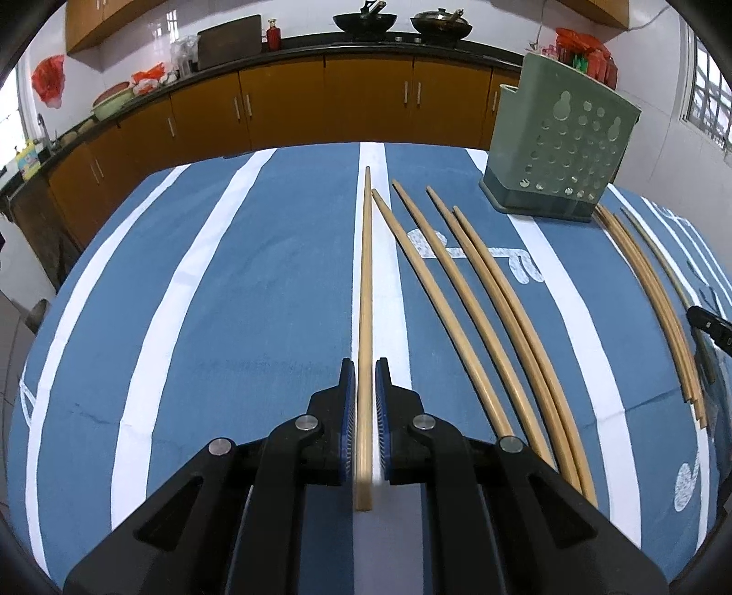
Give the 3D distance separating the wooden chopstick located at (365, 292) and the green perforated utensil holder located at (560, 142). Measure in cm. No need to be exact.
~20 cm

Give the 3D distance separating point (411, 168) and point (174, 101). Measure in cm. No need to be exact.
~136 cm

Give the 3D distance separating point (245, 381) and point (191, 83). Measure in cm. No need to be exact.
~141 cm

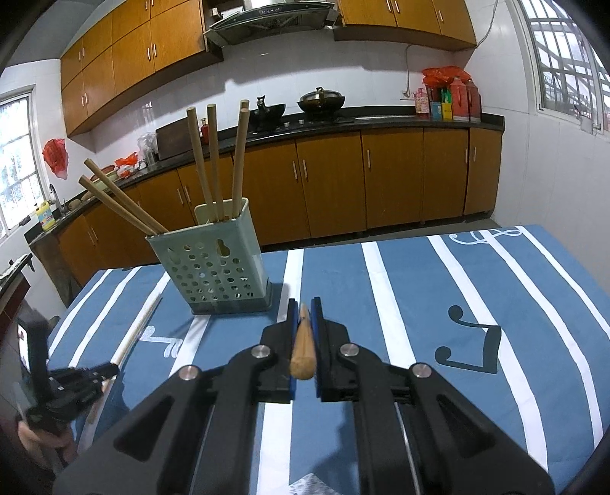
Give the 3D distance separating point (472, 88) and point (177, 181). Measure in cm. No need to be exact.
~225 cm

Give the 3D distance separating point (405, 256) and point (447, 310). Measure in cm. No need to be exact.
~13 cm

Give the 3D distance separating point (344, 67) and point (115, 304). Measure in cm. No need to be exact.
~197 cm

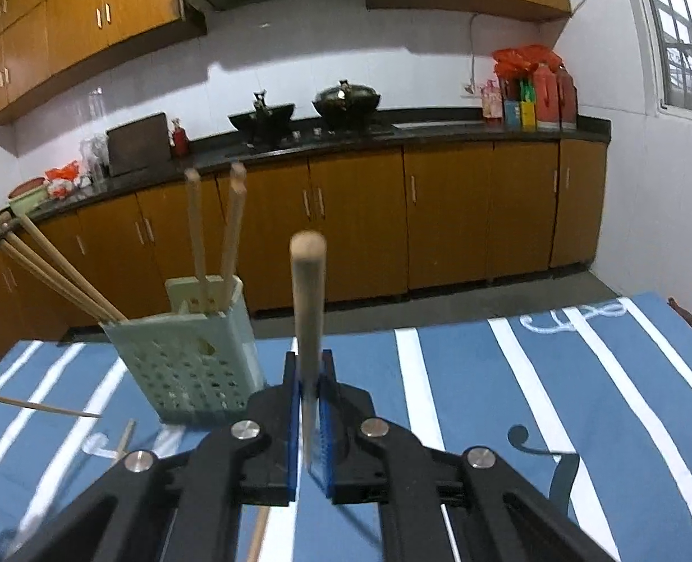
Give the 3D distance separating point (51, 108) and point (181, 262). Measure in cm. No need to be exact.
~156 cm

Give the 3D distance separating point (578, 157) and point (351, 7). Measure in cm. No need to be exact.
~139 cm

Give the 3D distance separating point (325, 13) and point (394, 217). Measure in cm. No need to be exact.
~119 cm

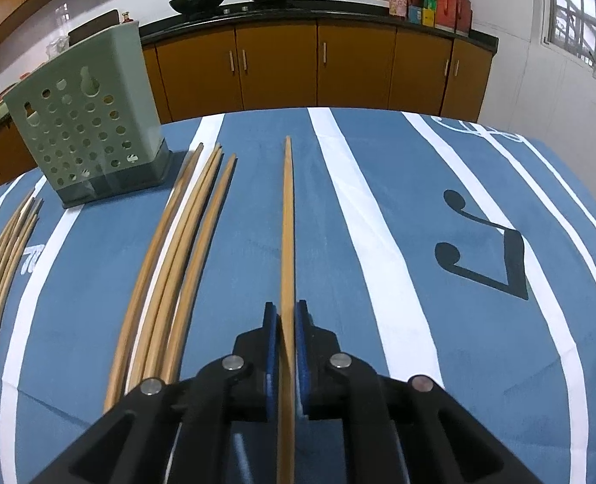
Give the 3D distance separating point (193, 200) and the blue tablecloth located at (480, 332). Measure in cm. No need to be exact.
~21 cm

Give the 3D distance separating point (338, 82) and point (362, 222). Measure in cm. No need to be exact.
~129 cm

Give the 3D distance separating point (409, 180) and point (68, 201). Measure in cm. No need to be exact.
~32 cm

